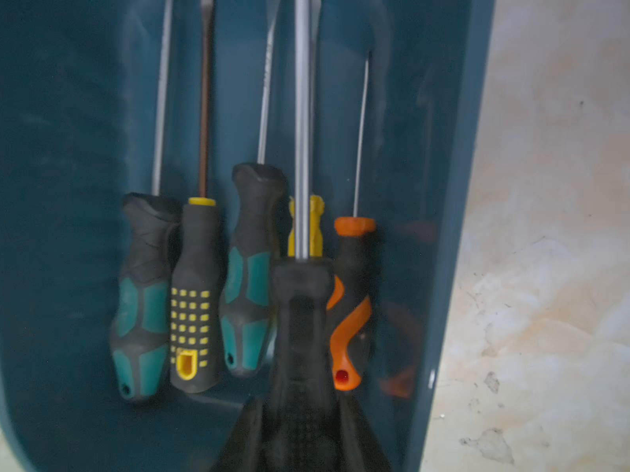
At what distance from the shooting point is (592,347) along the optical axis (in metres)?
0.142

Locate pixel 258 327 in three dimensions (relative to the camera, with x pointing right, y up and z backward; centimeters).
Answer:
(-2.7, -4.1, -12.3)

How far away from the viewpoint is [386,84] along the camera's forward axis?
130 millimetres

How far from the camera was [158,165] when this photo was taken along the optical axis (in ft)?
0.438

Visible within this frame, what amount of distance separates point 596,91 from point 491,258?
81 mm

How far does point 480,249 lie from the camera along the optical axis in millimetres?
141

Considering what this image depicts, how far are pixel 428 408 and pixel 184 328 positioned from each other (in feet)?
0.364

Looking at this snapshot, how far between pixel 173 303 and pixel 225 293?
0.029 m

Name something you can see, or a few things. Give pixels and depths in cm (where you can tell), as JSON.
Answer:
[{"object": "yellow-handled screwdriver", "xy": [315, 229]}, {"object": "teal-and-black screwdriver", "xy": [141, 319], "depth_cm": 12.6}, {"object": "slim orange-and-black screwdriver", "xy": [349, 315], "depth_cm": 12.5}, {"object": "yellow-dotted black screwdriver", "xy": [191, 319], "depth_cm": 12.7}]

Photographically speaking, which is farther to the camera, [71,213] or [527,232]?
[527,232]

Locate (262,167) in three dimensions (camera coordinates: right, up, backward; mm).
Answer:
(-25, 29, -123)

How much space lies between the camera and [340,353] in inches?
4.87

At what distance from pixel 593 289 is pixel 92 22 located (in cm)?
26.8

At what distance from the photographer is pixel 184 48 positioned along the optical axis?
0.137m

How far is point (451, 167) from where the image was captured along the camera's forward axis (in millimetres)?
73

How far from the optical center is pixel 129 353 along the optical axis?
0.125 m
